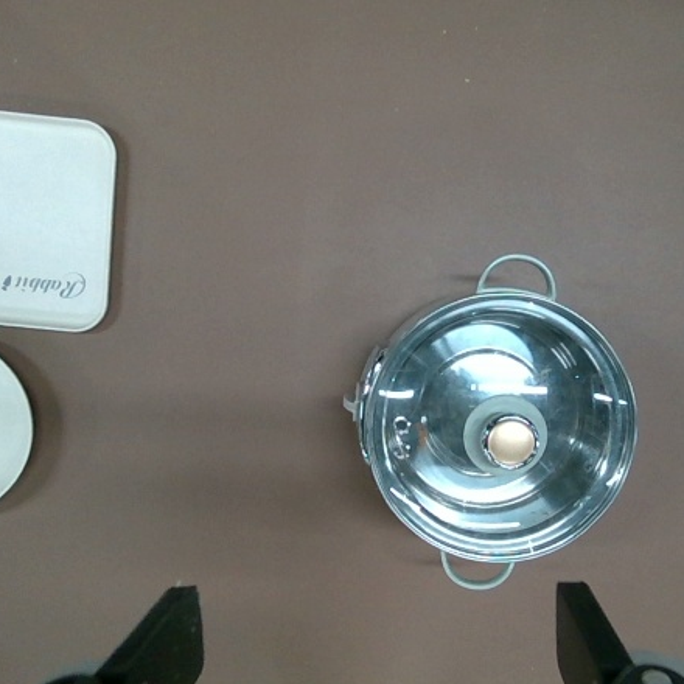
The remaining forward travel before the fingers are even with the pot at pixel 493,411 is 34.0 cm.
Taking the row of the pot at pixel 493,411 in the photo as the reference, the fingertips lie below it.
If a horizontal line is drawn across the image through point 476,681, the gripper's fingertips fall above it.
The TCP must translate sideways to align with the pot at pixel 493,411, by 7.6 cm right.
